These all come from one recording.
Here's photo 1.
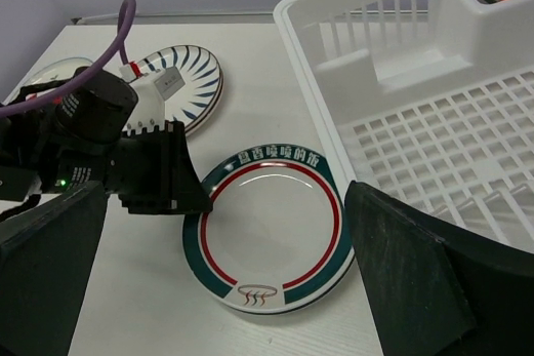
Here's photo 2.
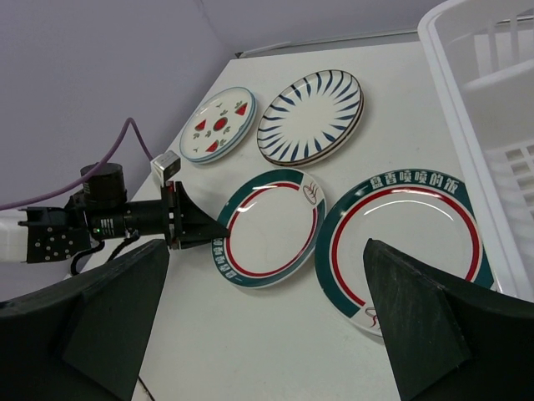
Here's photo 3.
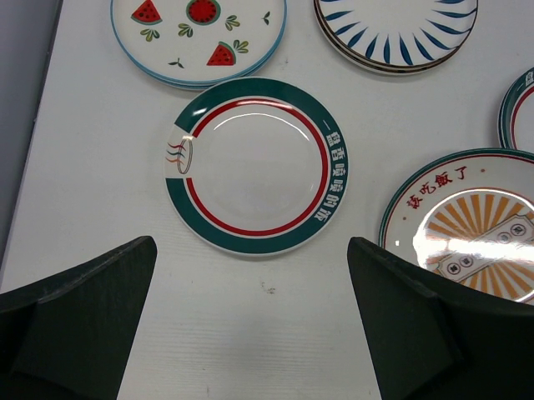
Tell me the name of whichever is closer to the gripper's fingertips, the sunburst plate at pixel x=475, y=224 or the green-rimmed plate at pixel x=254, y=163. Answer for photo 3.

the green-rimmed plate

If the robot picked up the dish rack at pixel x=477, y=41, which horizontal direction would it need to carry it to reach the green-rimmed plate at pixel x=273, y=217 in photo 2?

left

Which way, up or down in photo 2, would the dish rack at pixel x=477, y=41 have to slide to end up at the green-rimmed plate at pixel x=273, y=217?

down

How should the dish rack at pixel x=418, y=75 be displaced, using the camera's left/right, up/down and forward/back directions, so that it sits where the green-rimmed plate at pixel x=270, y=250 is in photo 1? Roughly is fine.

179 millimeters to the left, 196 millimeters down, 34 millimeters back

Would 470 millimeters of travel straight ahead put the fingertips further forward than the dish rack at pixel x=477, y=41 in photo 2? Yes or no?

yes

